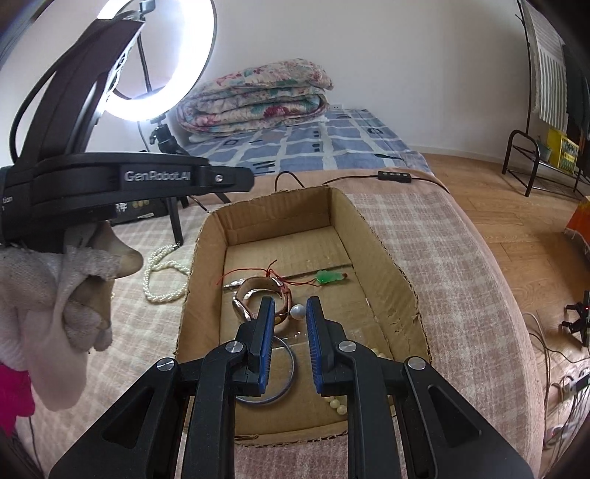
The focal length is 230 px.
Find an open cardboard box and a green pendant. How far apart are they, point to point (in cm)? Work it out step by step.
Open cardboard box: pixel (384, 258), depth ≈ 18.5 cm
Green pendant: pixel (326, 277), depth ≈ 24.4 cm
Difference in the image plane ≈ 4.8 cm
Depth difference = 24.4 - 18.5 = 5.9 cm
Total distance = √(difference in the image plane² + depth difference²) = √(4.8² + 5.9²) = 7.6 cm
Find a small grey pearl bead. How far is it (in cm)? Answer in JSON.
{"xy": [298, 311], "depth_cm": 15.0}
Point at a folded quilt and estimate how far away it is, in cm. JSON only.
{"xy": [254, 96], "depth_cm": 85.0}
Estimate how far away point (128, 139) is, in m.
0.663
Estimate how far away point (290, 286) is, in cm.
24.5
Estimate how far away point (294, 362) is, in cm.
17.5
